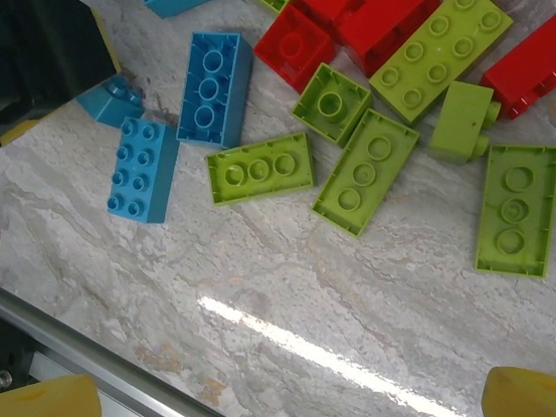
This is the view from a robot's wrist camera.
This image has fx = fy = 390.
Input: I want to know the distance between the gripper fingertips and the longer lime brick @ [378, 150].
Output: approximately 6.1 inches
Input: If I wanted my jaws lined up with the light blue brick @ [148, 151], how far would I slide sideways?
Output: 3.4 inches left
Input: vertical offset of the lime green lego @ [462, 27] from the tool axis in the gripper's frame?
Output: 3.4 inches up
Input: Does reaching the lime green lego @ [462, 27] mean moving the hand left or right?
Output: right
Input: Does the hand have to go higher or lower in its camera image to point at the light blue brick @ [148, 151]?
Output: up
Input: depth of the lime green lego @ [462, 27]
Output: approximately 7.5 inches
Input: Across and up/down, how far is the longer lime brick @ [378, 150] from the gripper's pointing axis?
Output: 1.9 inches right; 1.0 inches up
